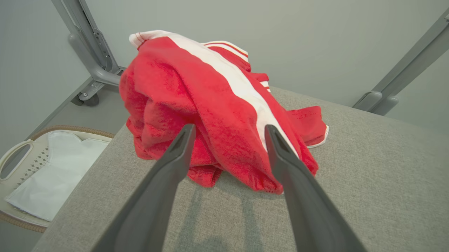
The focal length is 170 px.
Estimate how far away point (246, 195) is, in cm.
18.1
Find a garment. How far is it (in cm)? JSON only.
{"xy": [210, 108], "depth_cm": 11.9}
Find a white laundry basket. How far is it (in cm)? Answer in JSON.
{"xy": [37, 165], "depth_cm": 44.7}
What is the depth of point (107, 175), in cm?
19.9
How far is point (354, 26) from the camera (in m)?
0.397
